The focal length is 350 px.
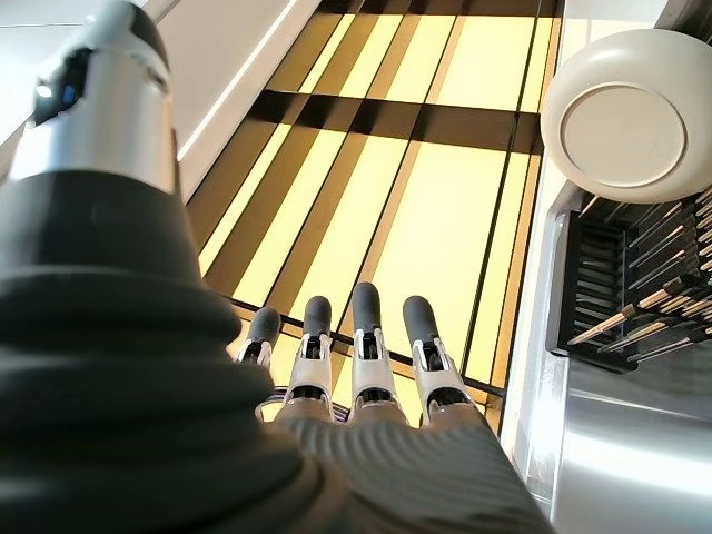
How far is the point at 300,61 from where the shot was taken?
103.2cm

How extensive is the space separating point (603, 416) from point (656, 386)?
0.07 m

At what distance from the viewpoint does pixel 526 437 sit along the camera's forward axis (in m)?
0.43

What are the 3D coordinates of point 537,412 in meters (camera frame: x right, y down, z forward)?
(0.255, 0.205, 0.438)

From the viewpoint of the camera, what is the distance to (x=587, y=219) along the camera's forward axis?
0.48 m

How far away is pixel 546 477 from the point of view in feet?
1.34

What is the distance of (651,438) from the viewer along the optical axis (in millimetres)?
391

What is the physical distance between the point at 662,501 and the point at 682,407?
10.2 centimetres

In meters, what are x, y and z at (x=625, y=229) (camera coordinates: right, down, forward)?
(0.388, -0.024, 0.468)

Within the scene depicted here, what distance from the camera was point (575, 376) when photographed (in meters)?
0.44

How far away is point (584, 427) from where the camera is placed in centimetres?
41.4

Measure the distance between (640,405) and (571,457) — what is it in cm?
9.9

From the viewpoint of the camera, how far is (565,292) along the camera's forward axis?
45.5 centimetres

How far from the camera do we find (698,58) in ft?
0.93

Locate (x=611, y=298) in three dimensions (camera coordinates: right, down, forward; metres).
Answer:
(0.349, 0.064, 0.443)

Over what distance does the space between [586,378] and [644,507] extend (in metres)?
0.13
